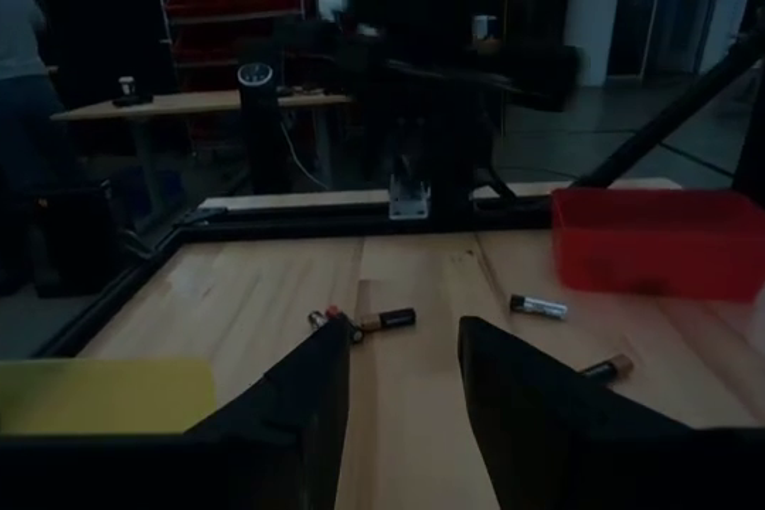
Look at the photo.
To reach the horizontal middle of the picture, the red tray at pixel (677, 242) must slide left.
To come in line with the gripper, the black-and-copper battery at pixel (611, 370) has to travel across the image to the left.
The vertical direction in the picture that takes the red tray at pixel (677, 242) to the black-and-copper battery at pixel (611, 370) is down.
